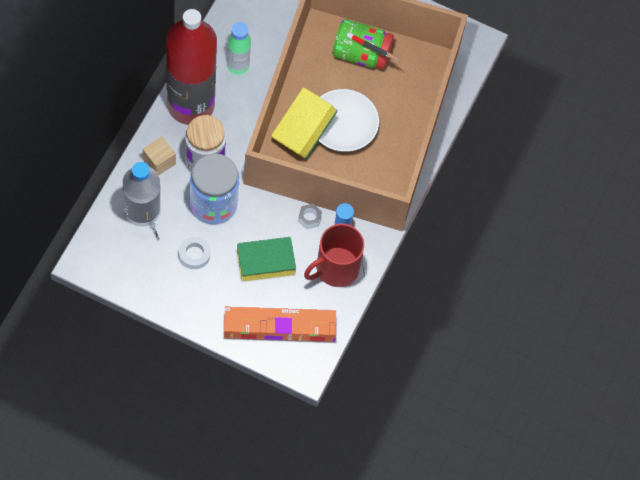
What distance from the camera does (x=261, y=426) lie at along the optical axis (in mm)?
4057

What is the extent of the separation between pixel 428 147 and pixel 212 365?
29.87 inches

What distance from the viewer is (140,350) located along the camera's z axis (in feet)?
13.477

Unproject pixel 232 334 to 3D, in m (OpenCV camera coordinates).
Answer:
(-0.152, 0.164, 3.454)

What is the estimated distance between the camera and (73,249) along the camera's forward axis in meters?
3.522

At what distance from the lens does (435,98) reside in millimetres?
3691

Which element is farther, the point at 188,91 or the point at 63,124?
the point at 63,124

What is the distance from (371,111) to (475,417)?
78.3 centimetres

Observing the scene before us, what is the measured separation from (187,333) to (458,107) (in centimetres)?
67.3

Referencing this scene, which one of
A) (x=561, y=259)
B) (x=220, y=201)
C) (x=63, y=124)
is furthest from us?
(x=561, y=259)

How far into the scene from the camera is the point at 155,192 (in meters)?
3.452

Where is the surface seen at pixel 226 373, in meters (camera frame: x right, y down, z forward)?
(-0.192, 0.275, 4.099)

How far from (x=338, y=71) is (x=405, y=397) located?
76.7 cm

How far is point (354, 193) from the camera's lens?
3498 millimetres

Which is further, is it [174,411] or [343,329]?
[174,411]

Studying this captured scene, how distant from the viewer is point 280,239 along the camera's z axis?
11.553 feet

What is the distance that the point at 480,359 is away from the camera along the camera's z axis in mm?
4148
